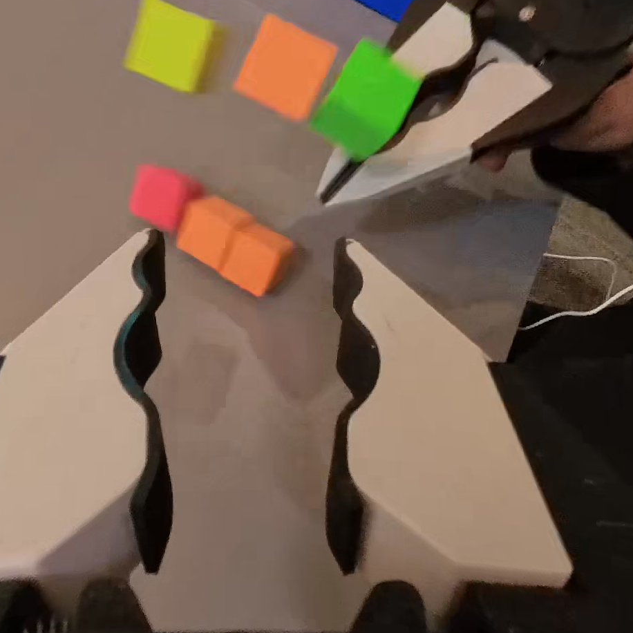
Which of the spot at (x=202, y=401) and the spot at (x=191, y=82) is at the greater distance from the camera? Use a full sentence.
From the camera's viewpoint, the farther of the spot at (x=202, y=401) and the spot at (x=191, y=82) is the spot at (x=202, y=401).

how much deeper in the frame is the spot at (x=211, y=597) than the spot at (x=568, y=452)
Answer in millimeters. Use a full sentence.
The distance from the camera to the spot at (x=211, y=597) exceeds that to the spot at (x=568, y=452) by 146 mm.

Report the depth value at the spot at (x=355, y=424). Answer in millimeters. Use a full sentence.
The distance from the camera to the spot at (x=355, y=424) is 83 mm.

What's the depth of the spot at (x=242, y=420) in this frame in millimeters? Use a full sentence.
Seen from the camera, the spot at (x=242, y=420) lies at a depth of 265 mm.

